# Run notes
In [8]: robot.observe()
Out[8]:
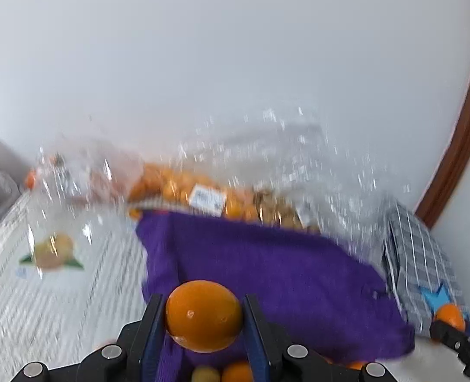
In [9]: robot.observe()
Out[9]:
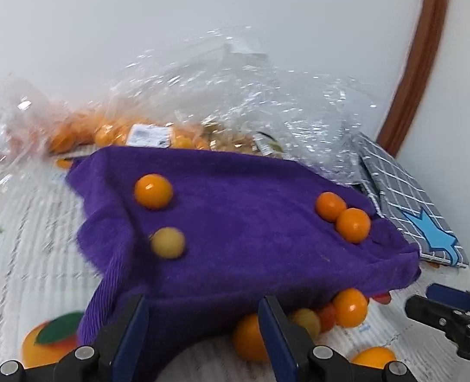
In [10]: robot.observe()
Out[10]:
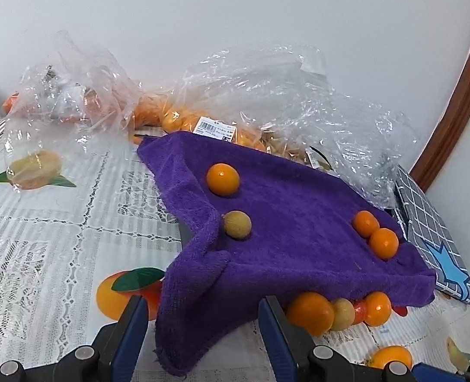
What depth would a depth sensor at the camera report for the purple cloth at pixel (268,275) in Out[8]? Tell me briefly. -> The purple cloth at pixel (268,275) in Out[8] sits about 13.7 inches away.
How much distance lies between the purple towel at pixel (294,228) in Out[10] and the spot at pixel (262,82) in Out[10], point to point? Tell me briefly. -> Roughly 11.1 inches.
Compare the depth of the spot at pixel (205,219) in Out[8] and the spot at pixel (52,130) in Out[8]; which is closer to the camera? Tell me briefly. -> The spot at pixel (205,219) in Out[8] is nearer the lens.
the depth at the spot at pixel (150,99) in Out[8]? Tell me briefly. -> Estimated at 17.8 inches.
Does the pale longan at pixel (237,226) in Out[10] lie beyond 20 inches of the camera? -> no
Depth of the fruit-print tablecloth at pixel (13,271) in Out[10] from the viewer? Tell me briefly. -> The camera is 4.6 inches from the fruit-print tablecloth at pixel (13,271) in Out[10].
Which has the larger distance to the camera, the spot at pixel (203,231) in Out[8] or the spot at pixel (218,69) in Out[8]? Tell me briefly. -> The spot at pixel (218,69) in Out[8] is further.
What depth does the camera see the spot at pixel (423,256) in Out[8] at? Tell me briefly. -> That's 18.1 inches.
